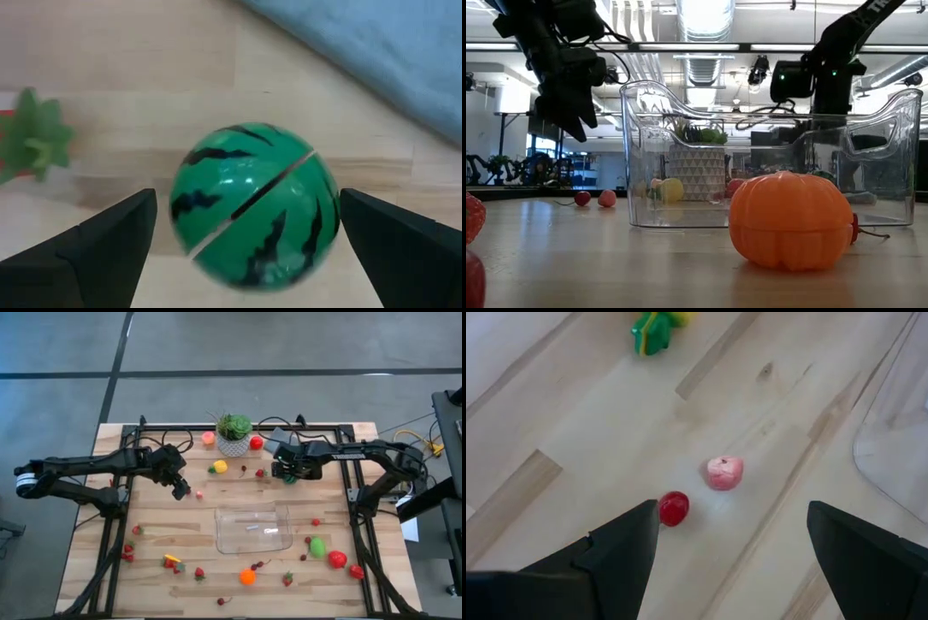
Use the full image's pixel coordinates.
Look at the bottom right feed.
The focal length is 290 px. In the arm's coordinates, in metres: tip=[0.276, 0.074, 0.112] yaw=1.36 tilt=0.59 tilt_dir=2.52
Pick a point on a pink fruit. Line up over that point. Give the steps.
Pink fruit: pixel (724, 473)
Spot straight below the gripper: (687, 514)
Offset right in the picture ≈ 0.026 m
Offset up in the picture ≈ 0.029 m
Picture right, in the arm's axes = (cos(yaw), sin(yaw)) = (cos(1.36), sin(1.36)) = (0.209, 0.978)
Picture up, in the arm's axes = (-sin(yaw), cos(yaw)) = (-0.978, 0.209)
Move = offset right * picture right + offset up * picture up = 0.026 * (0.209, 0.978) + 0.029 * (-0.978, 0.209) = (-0.023, 0.031) m
New position = tip + move = (0.276, 0.074) + (-0.023, 0.031) = (0.253, 0.105) m
Distance to move = sqrt((-0.023)^2 + 0.031^2) = 0.039 m
Lined up to begin with (within 0.02 m)? 0.039 >= 0.02, so no
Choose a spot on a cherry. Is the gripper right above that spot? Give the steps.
Cherry: pixel (675, 509)
Spot straight below the gripper: (687, 514)
Offset right in the picture ≈ -0.009 m
Offset up in the picture ≈ 0.004 m
Picture right, in the arm's axes = (cos(yaw), sin(yaw)) = (cos(1.36), sin(1.36)) = (0.209, 0.978)
Picture up, in the arm's axes = (-sin(yaw), cos(yaw)) = (-0.978, 0.209)
Move = offset right * picture right + offset up * picture up = -0.009 * (0.209, 0.978) + 0.004 * (-0.978, 0.209) = (-0.006, -0.008) m
New position = tip + move = (0.276, 0.074) + (-0.006, -0.008) = (0.270, 0.066) m
Distance to move = sqrt((-0.006)^2 + (-0.008)^2) = 0.010 m
Lined up (within 0.02 m)? 0.010 < 0.02, so yes
